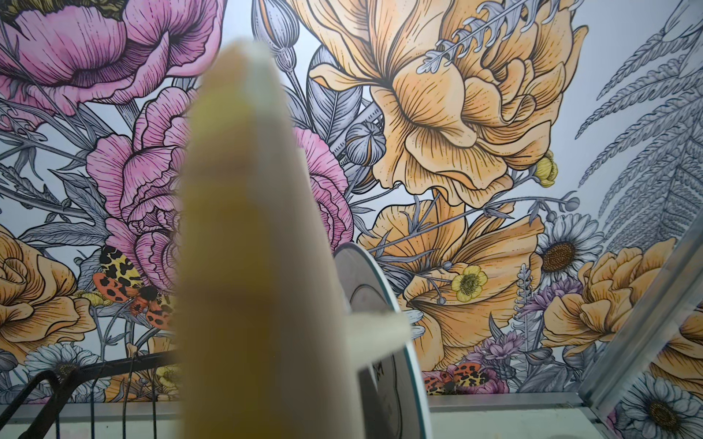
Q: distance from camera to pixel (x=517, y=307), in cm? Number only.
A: 42.8
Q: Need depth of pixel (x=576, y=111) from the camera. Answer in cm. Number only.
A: 30.7
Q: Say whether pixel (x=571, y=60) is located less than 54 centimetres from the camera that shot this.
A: yes
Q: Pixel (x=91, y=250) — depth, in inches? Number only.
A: 13.4
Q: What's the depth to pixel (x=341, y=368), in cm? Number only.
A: 8.4
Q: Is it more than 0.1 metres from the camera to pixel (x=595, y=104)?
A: yes
